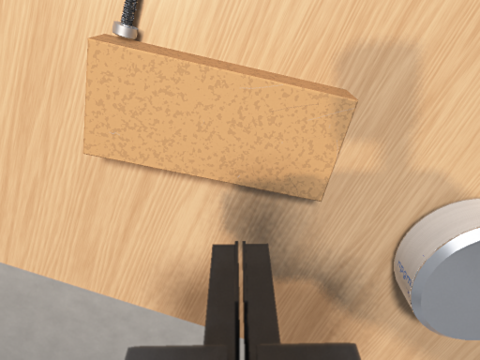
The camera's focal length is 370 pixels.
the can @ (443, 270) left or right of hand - Right.
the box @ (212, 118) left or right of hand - Left.
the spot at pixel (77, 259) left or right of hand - Left.
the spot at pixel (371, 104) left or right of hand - Right.
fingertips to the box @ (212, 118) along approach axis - 9.7 cm.
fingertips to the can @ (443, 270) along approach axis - 8.1 cm.
